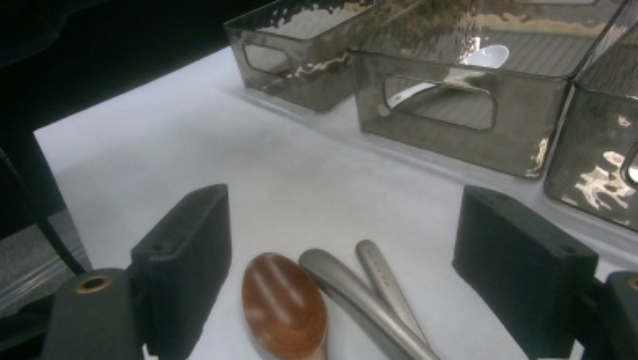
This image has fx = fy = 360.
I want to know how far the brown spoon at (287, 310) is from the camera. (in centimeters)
18.0 centimeters.

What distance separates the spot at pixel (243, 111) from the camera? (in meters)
0.398 meters.

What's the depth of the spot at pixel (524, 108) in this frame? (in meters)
0.213 meters.

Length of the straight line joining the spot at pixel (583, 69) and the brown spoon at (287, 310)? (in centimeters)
20.2 centimeters.

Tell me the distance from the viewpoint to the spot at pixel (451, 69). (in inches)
9.0 inches.

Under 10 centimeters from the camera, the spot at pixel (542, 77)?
No.

